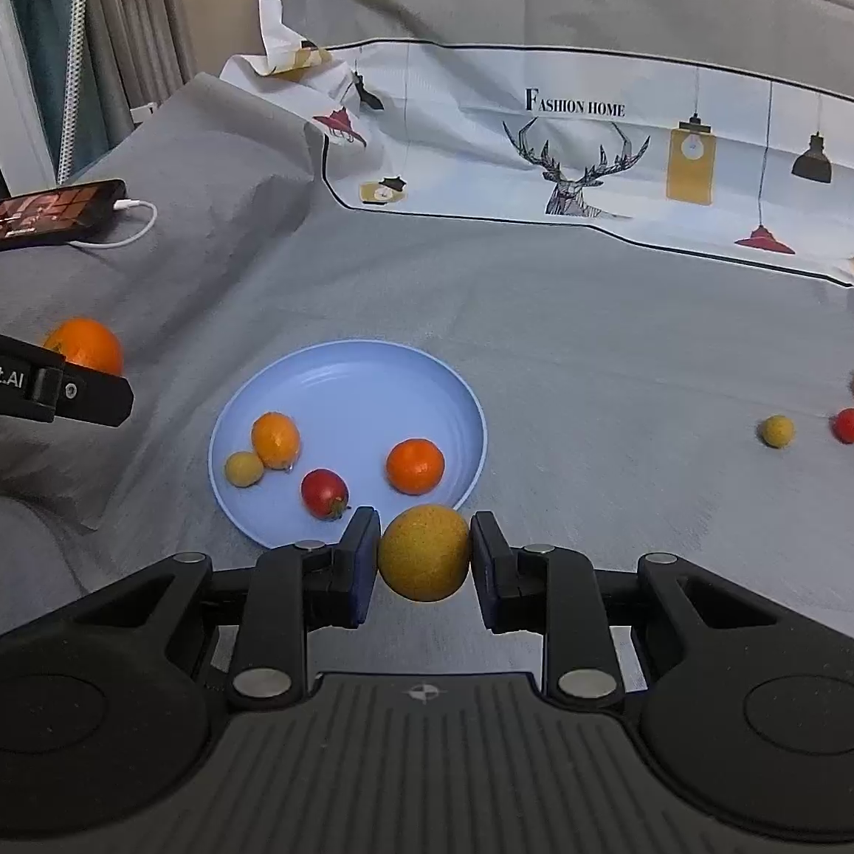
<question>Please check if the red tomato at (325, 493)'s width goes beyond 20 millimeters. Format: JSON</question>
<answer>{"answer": true}</answer>
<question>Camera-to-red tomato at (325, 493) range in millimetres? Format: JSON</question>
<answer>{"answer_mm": 343}</answer>
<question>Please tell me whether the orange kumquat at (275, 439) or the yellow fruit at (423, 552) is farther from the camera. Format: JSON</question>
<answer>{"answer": "orange kumquat"}</answer>
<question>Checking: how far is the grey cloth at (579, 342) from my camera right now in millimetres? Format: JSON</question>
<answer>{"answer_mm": 464}</answer>
